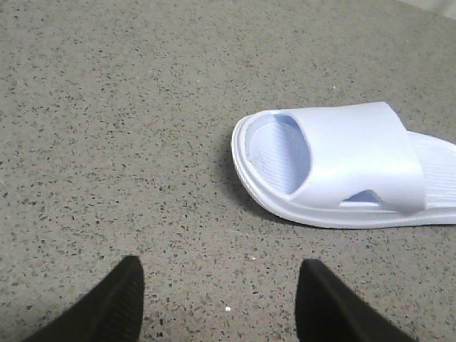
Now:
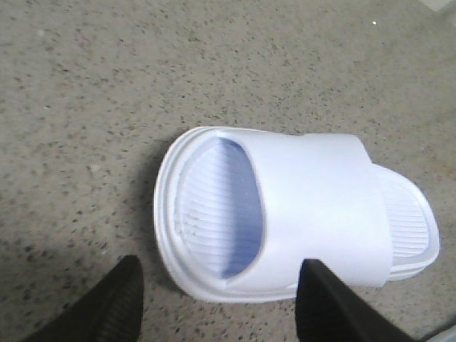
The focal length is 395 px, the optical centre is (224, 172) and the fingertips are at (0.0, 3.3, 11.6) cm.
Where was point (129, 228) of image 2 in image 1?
[219, 177]
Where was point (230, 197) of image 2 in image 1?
[287, 152]
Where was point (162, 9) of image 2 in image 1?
[224, 50]
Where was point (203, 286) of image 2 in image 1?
[274, 198]
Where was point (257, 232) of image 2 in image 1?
[308, 165]
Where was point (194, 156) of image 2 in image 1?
[256, 124]
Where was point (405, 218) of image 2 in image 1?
out of view
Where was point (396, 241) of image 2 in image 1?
[449, 190]
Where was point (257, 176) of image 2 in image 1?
[303, 132]
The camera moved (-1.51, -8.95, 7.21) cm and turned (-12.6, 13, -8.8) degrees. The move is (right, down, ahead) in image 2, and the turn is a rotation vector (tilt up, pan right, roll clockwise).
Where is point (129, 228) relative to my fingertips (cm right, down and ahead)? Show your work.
In image 1: (219, 177)
Lens distortion: small
With the camera's turn undone = (219, 177) rotated by (12.6, -13, 8.8) degrees = (133, 80)
Parallax in y = 80 − 228 = -148 px
Pixels from centre = 80 − 172 = -92 px
Depth = (focal length × move down − pixels from centre × move ahead) / parallax = (395 × (-8.95) − (-92) × 7.21) / (-148) = (-3535.25 − (-663.32)) / (-148) = -2871.93 / (-148) = 19.4 cm
Right of the camera = (x − centre x) × depth / focal length = (129 − 224) × 19.4 / 395 = -4.7 cm
Down from the camera = (y − centre y) × depth / focal length = (228 − 172) × 19.4 / 395 = 2.8 cm
From the fingertips = (right, down, depth) − fingertips = (-4.7, 2.8, 19.4) − (0.0, 3.3, 11.6) = (-4.7, -0.5, 7.8) cm
Between the fingers? no
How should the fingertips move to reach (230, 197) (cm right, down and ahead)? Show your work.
In image 1: (287, 152)
Lens distortion: small
With the camera's turn undone = (287, 152) rotated by (12.6, -13, 8.8) degrees = (207, 66)
Parallax in y = 66 − 197 = -131 px
Pixels from centre = 66 − 172 = -106 px
Depth = (focal length × move down − pixels from centre × move ahead) / parallax = (395 × (-8.95) − (-106) × 7.21) / (-131) = (-3535.25 − (-764.26)) / (-131) = -2770.99 / (-131) = 21.2 cm
Right of the camera = (x − centre x) × depth / focal length = (230 − 224) × 21.2 / 395 = 0.3 cm
Down from the camera = (y − centre y) × depth / focal length = (197 − 172) × 21.2 / 395 = 1.3 cm
From the fingertips = (right, down, depth) − fingertips = (0.3, 1.3, 21.2) − (0.0, 3.3, 11.6) = (0.3, -2.0, 9.6) cm
Between the fingers? no
